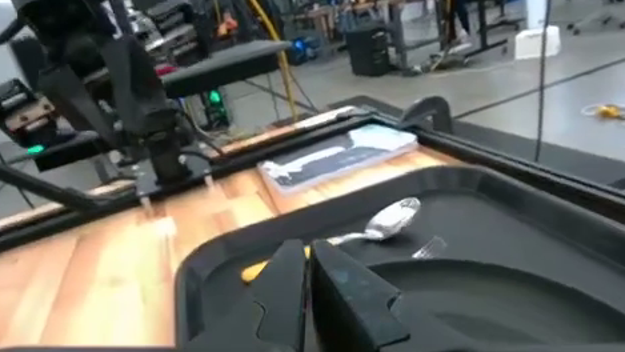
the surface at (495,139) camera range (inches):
109.3
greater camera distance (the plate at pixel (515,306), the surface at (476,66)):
surface at (476,66)
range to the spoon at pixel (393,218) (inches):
17.5
